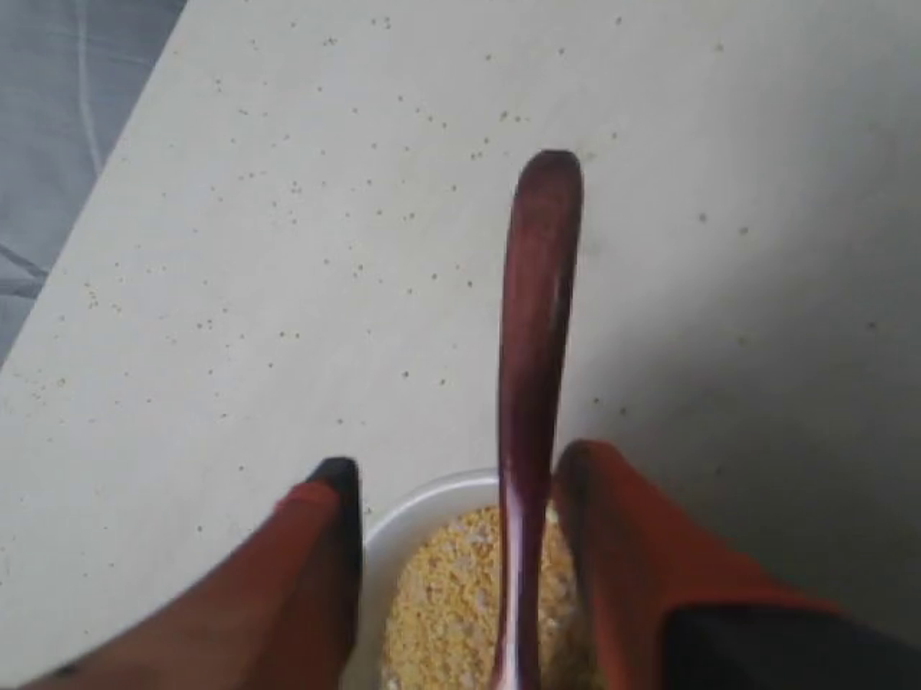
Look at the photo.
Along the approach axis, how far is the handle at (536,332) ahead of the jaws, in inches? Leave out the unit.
0.7
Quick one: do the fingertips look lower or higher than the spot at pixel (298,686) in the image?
higher
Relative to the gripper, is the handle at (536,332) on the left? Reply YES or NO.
NO
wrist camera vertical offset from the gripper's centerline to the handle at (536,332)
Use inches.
up by 1.0
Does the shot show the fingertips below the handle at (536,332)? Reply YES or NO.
YES
